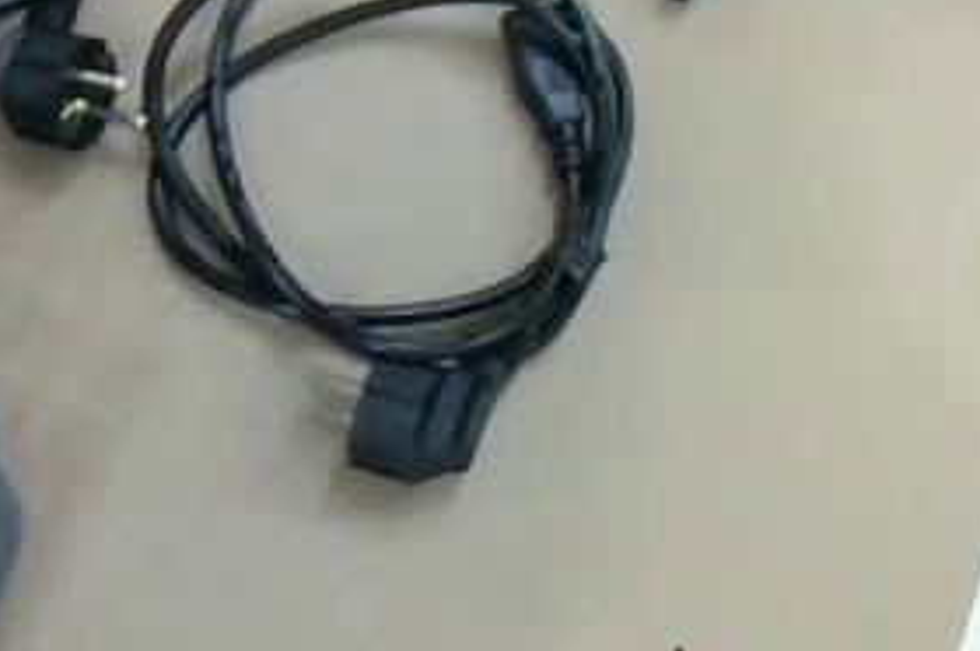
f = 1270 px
### Does the plug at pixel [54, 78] come before or after the image centre in a right-to-left scan?
[A] before [B] after
B

### Suppose the picture is shown in a mirror. Does the plug then appear on the left?
[A] no [B] yes
A

